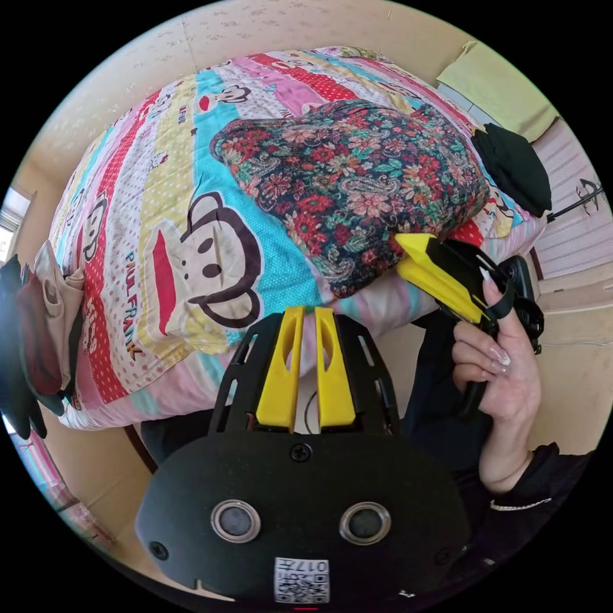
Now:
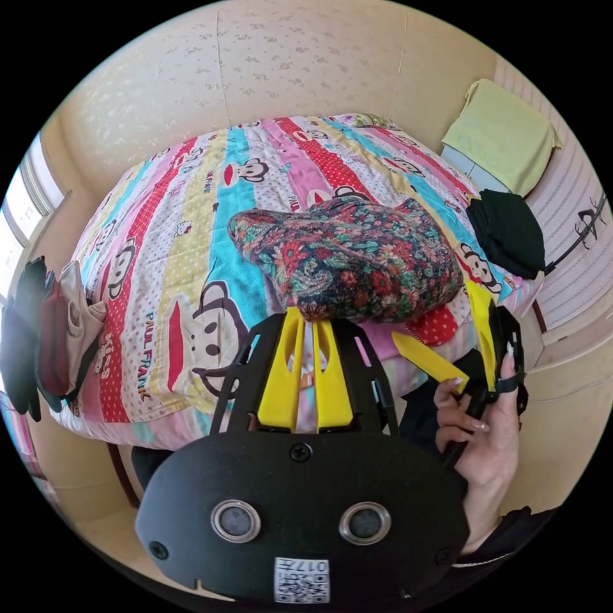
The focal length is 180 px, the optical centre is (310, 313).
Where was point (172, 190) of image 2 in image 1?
[141, 134]
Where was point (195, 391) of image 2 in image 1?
[196, 325]
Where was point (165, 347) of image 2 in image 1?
[151, 286]
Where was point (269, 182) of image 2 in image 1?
[254, 101]
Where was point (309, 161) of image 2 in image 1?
[296, 82]
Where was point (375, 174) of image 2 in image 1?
[373, 92]
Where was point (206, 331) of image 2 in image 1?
[200, 251]
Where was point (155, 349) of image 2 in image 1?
[140, 292]
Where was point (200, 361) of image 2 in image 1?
[197, 288]
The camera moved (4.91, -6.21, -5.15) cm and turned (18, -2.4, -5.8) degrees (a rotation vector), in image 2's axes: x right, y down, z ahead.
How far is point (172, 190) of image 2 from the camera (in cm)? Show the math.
Same point in image 1: (141, 134)
Lens distortion: too large to triangulate
Depth by eye ≈ 47.4 cm
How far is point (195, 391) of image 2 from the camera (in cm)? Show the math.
Same point in image 1: (196, 325)
Lens distortion: too large to triangulate
Depth by eye ≈ 22.7 cm
